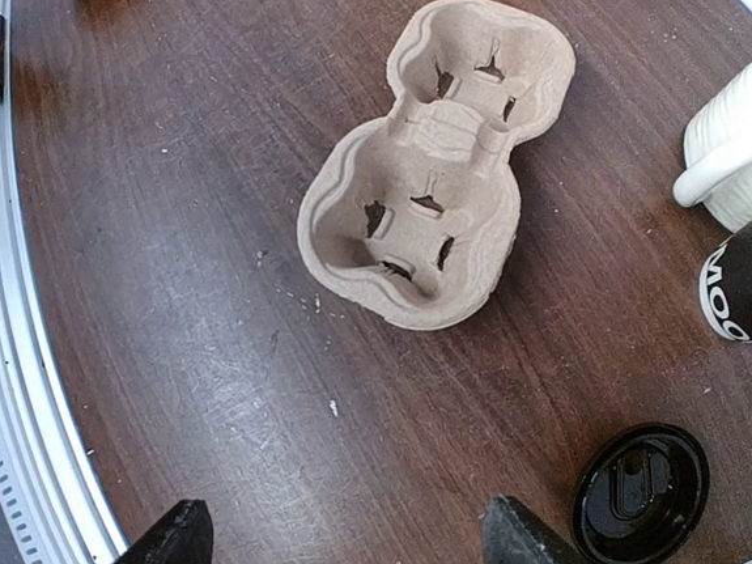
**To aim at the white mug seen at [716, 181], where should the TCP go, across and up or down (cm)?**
Right 19.7 centimetres, up 7.1 centimetres

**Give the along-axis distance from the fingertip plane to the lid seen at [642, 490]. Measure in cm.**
7.1 centimetres

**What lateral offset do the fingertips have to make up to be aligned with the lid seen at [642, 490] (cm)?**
Right 17.1 centimetres

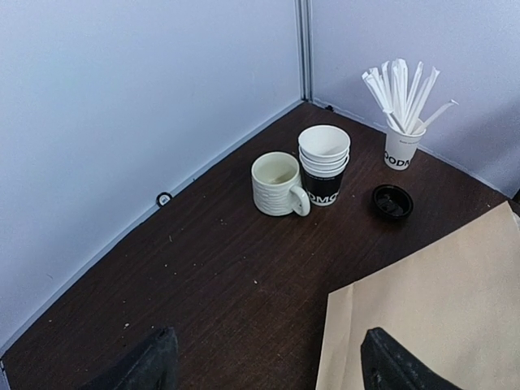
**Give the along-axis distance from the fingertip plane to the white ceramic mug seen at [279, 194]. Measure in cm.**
39.0 centimetres

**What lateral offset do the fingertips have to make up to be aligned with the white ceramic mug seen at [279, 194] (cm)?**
Right 1.6 centimetres

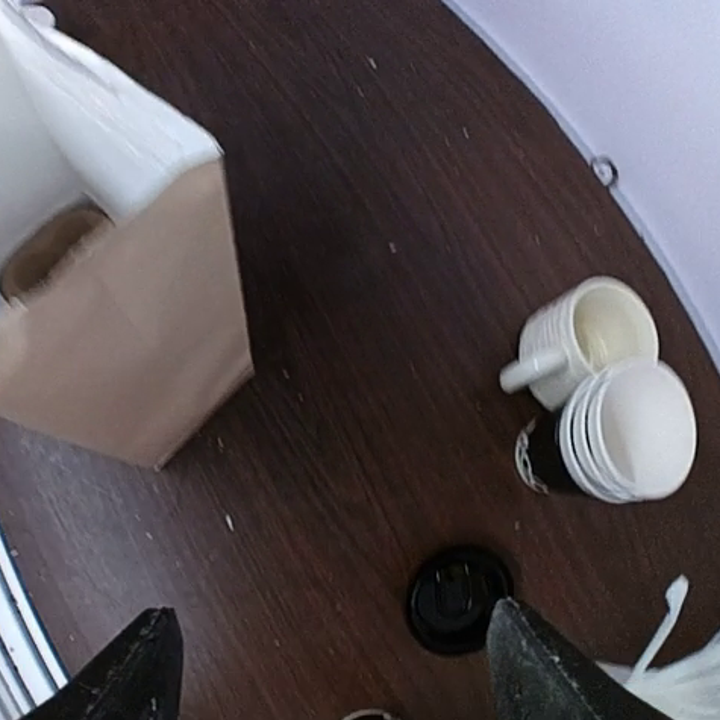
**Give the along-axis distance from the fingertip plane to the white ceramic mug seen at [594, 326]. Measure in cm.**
31.3 centimetres

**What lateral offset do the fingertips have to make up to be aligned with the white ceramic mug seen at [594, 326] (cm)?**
Right 22.4 centimetres

